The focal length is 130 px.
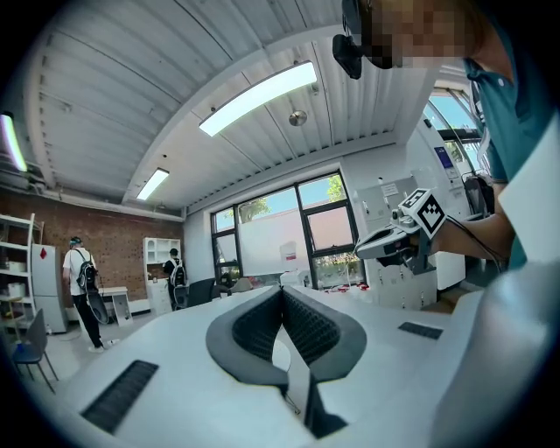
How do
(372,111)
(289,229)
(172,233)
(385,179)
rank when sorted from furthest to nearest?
(172,233) → (289,229) → (385,179) → (372,111)

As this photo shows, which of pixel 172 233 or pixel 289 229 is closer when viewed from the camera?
pixel 289 229

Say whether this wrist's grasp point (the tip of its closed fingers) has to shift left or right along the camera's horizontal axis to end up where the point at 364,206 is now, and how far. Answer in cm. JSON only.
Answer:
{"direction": "right", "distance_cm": 122.7}

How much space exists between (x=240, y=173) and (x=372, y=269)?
127.65 inches

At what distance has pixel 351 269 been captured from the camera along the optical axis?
2.512 m

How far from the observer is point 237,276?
3452 mm

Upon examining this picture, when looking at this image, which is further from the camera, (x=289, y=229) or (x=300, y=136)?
(x=289, y=229)

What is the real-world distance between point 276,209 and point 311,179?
111.3 cm

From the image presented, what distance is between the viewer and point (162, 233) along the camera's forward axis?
3335mm

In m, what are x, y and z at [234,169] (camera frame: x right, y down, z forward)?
(-1.029, -1.140, 2.711)

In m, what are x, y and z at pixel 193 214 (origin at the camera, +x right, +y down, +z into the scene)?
(-2.950, -0.203, 3.956)

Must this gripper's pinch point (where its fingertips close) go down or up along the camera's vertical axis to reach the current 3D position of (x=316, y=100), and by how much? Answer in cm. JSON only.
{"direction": "up", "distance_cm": 174.8}

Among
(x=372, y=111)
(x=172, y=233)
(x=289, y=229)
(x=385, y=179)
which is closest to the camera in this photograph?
(x=372, y=111)

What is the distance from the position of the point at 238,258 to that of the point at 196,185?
221.7cm

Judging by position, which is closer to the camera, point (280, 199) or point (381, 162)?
point (381, 162)

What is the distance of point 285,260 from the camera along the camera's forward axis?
234.1 centimetres

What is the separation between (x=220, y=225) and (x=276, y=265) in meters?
2.222

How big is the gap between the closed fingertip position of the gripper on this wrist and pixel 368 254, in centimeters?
21.7

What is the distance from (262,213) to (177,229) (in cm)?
316.5

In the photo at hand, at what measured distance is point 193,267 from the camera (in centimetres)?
368.3

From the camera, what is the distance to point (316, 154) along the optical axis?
2573mm

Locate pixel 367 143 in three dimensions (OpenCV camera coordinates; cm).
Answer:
(177.0, -161.6, 221.9)

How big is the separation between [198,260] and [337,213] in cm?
416.2

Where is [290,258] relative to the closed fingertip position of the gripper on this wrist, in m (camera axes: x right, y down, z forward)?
(0.161, 0.631, 2.219)

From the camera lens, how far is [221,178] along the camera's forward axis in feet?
9.691

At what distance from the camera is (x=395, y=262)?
9.68 inches

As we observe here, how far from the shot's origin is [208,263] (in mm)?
3527
